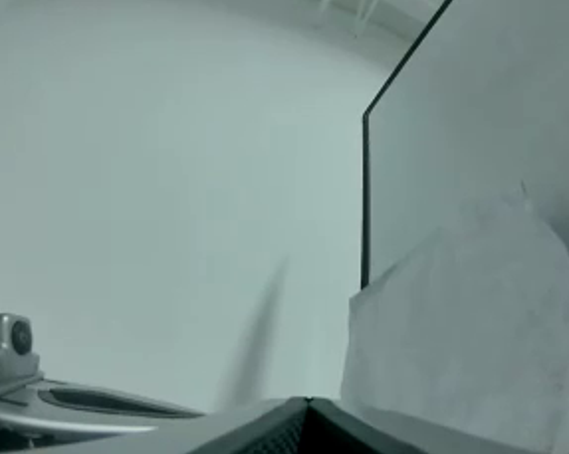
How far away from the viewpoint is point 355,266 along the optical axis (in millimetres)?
820

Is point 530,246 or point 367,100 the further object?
point 367,100

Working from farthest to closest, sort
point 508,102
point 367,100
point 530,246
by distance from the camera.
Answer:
point 367,100
point 508,102
point 530,246

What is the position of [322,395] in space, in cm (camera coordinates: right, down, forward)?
(8.4, 38.8, 62.4)

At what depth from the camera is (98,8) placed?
106.4cm

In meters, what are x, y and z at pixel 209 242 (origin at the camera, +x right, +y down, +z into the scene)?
(-0.186, 0.038, 0.731)

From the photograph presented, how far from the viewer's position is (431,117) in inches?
14.03

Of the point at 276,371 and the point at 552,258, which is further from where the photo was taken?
the point at 276,371

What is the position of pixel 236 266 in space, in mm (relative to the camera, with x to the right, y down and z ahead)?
(-117, 96, 723)

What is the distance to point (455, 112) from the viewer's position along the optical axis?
0.31 m

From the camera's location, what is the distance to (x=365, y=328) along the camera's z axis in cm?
34.5

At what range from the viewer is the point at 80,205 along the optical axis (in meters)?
0.68

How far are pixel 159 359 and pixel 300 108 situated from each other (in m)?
0.93

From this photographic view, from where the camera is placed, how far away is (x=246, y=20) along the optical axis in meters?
1.28

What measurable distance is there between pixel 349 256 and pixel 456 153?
563 millimetres

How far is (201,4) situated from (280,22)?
0.39 m

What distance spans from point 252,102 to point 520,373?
105.1 cm

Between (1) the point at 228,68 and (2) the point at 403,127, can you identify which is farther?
(1) the point at 228,68

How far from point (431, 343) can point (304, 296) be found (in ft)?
1.69

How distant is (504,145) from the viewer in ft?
0.74

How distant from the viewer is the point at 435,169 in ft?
1.04

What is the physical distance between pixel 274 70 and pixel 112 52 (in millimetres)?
619

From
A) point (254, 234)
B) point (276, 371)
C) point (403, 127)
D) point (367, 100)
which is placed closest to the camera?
point (403, 127)
